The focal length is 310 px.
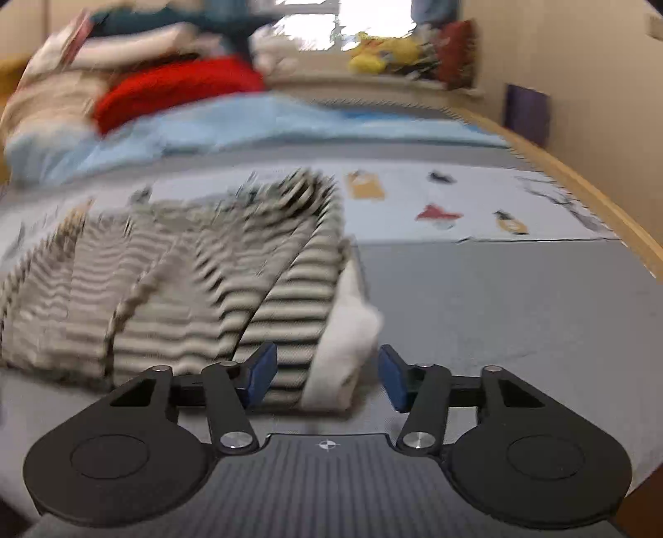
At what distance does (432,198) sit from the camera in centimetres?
50.6

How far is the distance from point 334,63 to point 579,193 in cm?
134.8

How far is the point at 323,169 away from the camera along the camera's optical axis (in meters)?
0.610

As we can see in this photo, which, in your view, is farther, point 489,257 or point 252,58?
point 252,58

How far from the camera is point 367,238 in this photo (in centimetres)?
40.7

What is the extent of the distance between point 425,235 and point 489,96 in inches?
54.65

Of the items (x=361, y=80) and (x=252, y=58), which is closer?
(x=252, y=58)

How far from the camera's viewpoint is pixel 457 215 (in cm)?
46.1

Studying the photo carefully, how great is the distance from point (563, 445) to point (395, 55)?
5.584 feet

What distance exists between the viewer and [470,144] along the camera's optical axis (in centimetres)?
82.0

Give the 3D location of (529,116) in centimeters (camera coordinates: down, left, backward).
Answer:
(-72.7, -93.8, -102.7)

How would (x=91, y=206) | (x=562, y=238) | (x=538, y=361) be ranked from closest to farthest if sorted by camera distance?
(x=538, y=361) → (x=562, y=238) → (x=91, y=206)

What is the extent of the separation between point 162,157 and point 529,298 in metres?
0.930

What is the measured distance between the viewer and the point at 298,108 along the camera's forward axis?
79.6cm

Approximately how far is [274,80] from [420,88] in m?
0.716

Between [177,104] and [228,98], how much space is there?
17.5cm

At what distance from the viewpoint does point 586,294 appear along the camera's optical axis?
313 millimetres

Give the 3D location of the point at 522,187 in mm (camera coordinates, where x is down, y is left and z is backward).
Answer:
(-204, -454, -574)

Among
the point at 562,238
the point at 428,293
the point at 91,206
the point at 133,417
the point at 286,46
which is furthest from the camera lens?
the point at 286,46

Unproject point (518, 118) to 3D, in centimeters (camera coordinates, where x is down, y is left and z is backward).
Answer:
(-71.8, -88.8, -105.8)

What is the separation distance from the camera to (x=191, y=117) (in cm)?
76.9

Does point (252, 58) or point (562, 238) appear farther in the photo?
point (252, 58)

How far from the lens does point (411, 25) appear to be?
1.493 meters
